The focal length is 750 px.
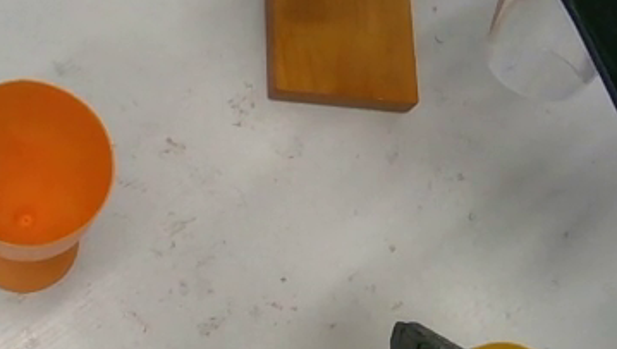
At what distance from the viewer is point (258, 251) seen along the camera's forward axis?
55.0 centimetres

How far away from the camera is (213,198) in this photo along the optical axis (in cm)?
55.0

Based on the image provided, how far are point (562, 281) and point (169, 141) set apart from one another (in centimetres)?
34.3

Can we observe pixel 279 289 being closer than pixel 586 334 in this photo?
Yes

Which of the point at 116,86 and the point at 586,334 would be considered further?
the point at 586,334

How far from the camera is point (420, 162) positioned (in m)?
0.63

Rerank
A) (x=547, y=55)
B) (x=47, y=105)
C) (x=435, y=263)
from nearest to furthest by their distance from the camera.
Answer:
(x=47, y=105)
(x=547, y=55)
(x=435, y=263)

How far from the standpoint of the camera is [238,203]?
556mm

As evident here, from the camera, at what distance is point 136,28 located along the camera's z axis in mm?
569

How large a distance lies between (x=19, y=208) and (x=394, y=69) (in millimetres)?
345

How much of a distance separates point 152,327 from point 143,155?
126 millimetres

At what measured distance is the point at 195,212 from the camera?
541 mm

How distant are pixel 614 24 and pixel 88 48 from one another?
354mm

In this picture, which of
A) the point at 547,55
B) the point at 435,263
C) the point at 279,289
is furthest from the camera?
the point at 435,263

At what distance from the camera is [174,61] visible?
0.57 meters

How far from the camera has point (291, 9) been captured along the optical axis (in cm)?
60.2

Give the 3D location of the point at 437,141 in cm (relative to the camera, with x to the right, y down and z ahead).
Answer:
(10.2, -2.5, 63.8)

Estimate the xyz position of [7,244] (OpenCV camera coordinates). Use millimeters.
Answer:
(-142, 33, 335)

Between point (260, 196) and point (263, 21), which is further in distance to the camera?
point (263, 21)

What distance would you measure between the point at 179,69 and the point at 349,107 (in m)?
0.14

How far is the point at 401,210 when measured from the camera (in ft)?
1.99

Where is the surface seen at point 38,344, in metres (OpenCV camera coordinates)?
(-0.180, 0.113, 0.470)

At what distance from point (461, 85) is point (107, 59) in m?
0.30
